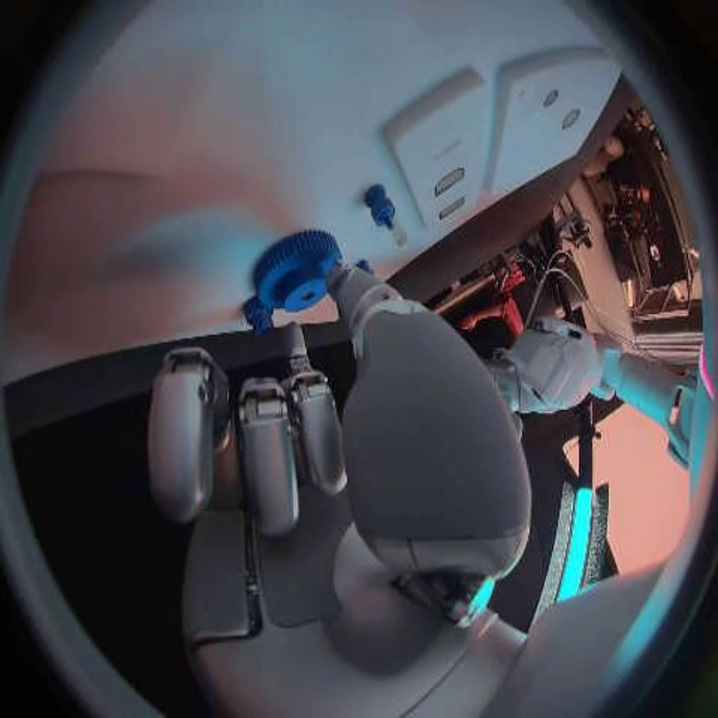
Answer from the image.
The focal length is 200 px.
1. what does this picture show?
A fisheye wrist-camera view of a grey robot hand holding a blue gear by a pale surface.
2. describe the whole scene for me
A grey robotic hand is holding a blue gear at the edge of a pale work surface, with smaller blue parts nearby. Two light panels with dark slots sit on the surface. Behind it is a cluttered background with another robot arm and a cyan light strip.
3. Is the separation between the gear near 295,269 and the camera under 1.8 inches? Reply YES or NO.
NO
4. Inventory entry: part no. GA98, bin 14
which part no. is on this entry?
The part number is GA98.
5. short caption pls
Robot hand gripping a blue gear
